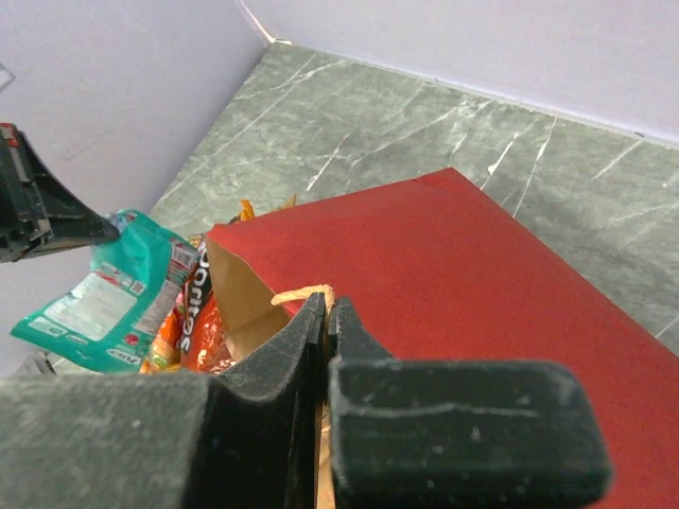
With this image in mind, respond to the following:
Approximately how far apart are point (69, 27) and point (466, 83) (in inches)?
21.82

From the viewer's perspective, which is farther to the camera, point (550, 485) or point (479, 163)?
point (479, 163)

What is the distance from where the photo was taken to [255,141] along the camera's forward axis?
699 mm

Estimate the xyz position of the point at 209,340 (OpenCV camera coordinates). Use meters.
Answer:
(-0.153, 0.099, 0.462)

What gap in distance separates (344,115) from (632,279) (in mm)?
437

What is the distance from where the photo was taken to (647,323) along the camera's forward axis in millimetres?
387

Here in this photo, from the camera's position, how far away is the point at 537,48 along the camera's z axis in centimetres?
44.2

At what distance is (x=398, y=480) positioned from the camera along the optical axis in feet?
0.104

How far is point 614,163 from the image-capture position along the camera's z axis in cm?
45.0

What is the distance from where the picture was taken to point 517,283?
28.1 centimetres

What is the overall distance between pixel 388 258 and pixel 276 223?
86 mm

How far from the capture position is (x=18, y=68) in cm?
55.4

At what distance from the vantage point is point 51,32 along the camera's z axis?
1.847ft

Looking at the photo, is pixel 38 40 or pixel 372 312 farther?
pixel 38 40

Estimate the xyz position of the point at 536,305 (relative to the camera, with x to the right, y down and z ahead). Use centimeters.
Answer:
(12.3, 3.5, 27.0)

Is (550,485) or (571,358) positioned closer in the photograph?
(550,485)

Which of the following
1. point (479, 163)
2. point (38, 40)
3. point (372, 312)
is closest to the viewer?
point (372, 312)

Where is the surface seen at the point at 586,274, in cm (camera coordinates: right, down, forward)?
(24.5, 2.3, 42.4)

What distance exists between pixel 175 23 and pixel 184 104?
5.05 inches

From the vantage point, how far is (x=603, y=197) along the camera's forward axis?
44.3cm

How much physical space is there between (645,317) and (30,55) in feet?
2.622

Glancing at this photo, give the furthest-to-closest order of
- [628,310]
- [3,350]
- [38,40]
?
[3,350] → [38,40] → [628,310]

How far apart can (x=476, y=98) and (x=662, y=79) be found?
21.0 cm
